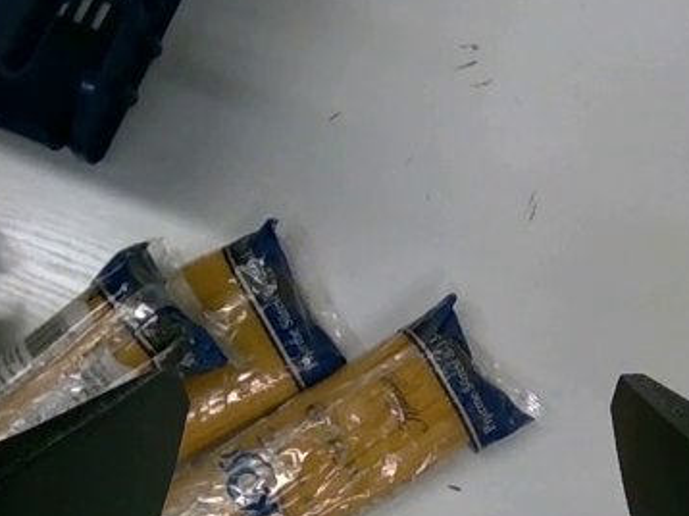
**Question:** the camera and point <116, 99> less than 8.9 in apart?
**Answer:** No.

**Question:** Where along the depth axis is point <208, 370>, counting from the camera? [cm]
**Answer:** Roughly 34.3 cm from the viewpoint.

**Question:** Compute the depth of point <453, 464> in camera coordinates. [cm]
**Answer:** 38.5 cm or so.

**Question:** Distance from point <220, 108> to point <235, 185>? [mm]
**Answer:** Around 44 mm.

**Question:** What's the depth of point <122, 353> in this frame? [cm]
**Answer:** 33.1 cm from the camera.

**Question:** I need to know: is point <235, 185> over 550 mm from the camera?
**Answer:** No.

